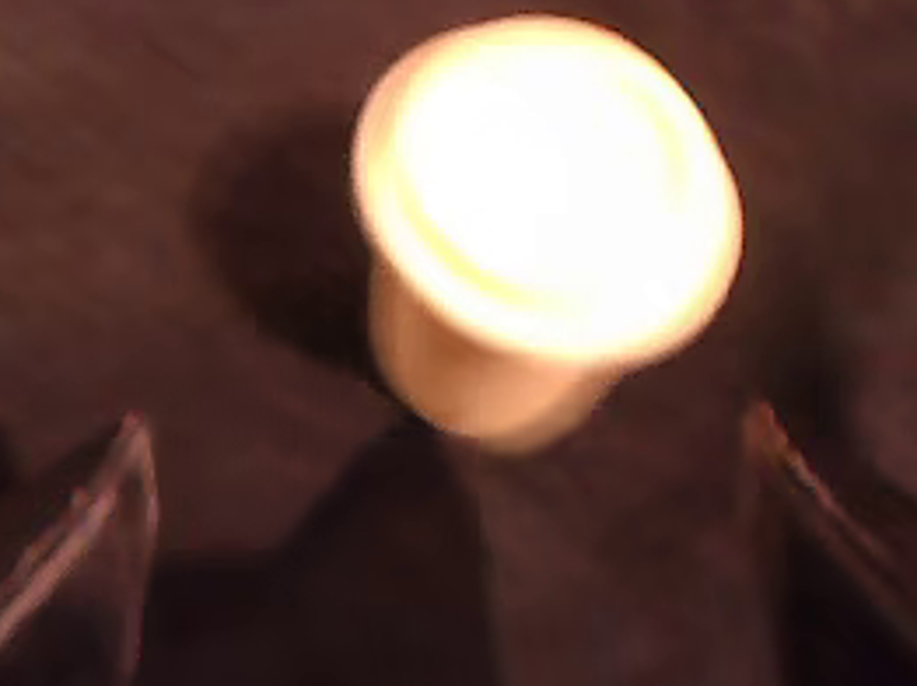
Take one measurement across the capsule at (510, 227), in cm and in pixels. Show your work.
Real size ≈ 4.4 cm
Edges: (367, 323), (693, 105)
Size in the image = √((693 - 367)² + (323 - 105)²) = 392 px
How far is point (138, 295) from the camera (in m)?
0.183
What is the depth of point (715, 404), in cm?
18.1
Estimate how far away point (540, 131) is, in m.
0.159
